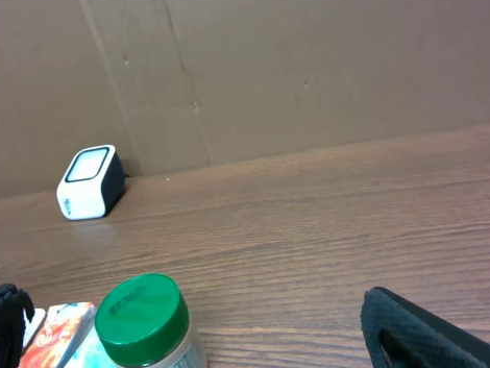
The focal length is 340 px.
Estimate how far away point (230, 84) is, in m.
0.581
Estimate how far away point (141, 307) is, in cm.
24.5
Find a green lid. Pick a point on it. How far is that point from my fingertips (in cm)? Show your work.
Where the fingertips would meet: pixel (200, 303), depth ≈ 9.5 cm
Green lid: pixel (143, 317), depth ≈ 23.6 cm
Ahead = object depth − fingertip depth = 23.6 − 9.5 = 14.1 cm
Right of the fingertips ≈ -4.0 cm
Down from the fingertips ≈ 6.2 cm
Total distance = √(ahead² + right² + down²) = √(14.1² + (-4.0)² + 6.2²) = 15.9 cm
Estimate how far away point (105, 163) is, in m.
0.589
